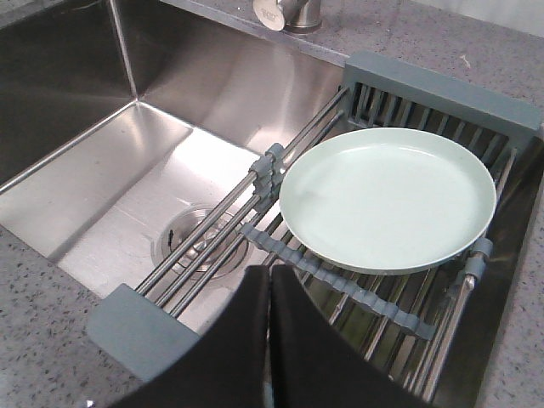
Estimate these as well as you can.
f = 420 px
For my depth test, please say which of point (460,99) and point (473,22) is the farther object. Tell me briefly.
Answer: Point (473,22) is more distant.
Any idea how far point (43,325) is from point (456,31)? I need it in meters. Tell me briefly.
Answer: About 0.523 m.
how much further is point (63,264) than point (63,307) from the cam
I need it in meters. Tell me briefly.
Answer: Roughly 0.266 m.
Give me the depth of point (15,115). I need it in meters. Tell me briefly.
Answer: Looks like 0.573 m.
